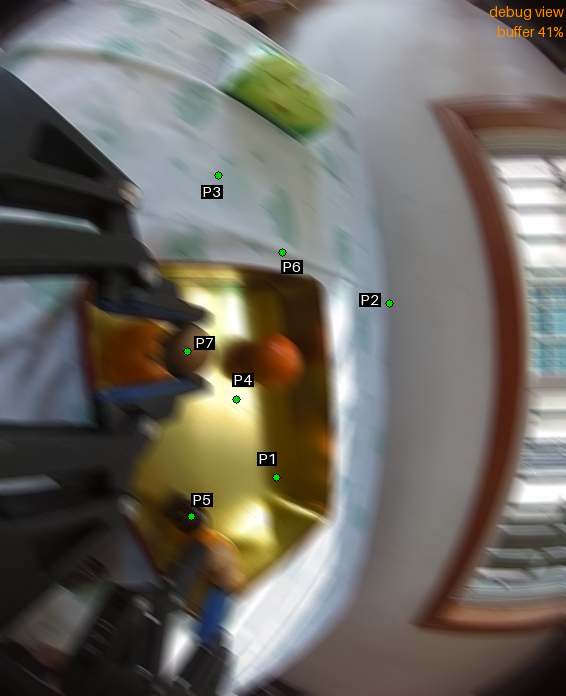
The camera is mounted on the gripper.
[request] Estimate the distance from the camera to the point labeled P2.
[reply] Around 553 mm
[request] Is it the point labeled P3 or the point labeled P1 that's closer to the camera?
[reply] The point labeled P3
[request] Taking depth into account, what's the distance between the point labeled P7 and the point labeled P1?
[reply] Around 192 mm
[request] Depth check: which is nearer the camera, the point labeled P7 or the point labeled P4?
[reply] The point labeled P7
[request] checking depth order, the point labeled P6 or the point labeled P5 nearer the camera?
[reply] The point labeled P5
